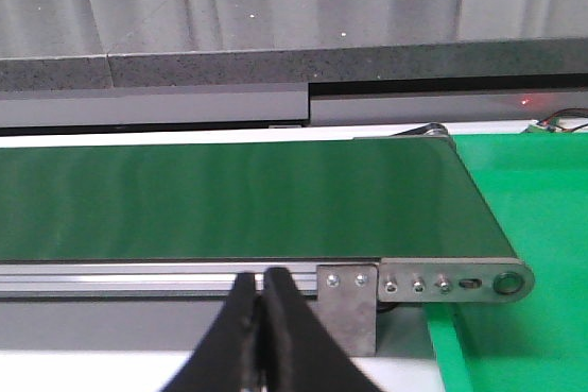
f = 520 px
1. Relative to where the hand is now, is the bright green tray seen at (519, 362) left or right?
Right.
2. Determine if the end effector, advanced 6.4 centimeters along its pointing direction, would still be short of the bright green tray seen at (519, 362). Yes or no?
Yes.
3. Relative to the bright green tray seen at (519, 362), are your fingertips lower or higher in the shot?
Higher.
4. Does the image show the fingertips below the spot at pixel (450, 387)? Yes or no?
No.
